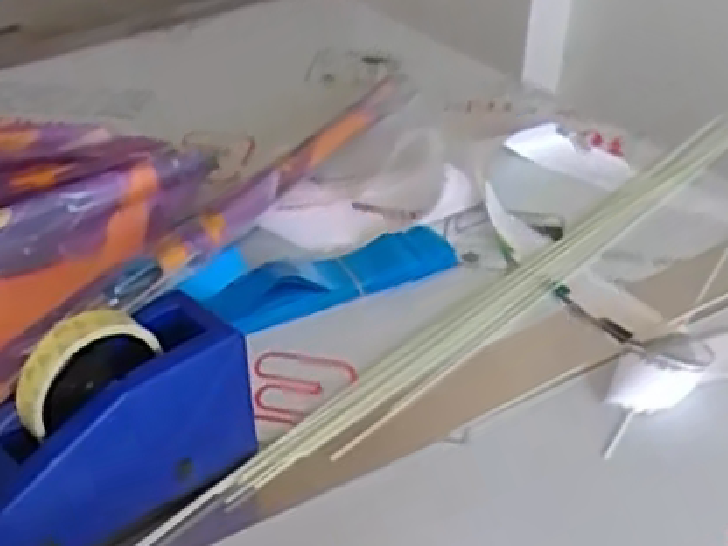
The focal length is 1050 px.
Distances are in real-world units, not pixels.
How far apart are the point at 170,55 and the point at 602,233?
61.4 centimetres

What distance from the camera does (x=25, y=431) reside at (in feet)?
1.787

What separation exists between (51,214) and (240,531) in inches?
12.35

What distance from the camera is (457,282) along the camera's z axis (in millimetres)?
795

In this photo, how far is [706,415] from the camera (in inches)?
26.95

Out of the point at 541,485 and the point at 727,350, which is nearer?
the point at 541,485

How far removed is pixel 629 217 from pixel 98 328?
0.487m

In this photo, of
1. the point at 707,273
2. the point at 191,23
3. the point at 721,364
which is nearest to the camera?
the point at 721,364

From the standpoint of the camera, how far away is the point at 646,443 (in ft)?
2.172

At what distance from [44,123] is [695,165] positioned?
59.1cm

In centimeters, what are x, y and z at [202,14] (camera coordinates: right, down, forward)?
(-19.0, -30.1, 124.6)

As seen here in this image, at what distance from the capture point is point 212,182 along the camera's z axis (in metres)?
0.862

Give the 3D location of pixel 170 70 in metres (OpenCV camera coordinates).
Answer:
(-0.230, -0.240, 1.260)

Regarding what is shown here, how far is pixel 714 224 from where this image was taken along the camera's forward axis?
86.1cm

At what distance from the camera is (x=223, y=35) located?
1.263 m

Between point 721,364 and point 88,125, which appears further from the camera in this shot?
point 88,125

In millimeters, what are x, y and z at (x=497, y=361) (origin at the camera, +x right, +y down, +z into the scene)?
(90, 60, 723)

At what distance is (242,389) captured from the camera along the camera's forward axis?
0.613 meters

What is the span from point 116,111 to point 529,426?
55.8 centimetres

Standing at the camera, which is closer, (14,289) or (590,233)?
(14,289)

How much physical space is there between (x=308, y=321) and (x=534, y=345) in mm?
157

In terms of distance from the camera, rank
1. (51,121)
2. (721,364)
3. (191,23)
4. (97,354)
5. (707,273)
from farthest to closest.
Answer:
(191,23) → (51,121) → (707,273) → (721,364) → (97,354)

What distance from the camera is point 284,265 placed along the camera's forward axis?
784 millimetres
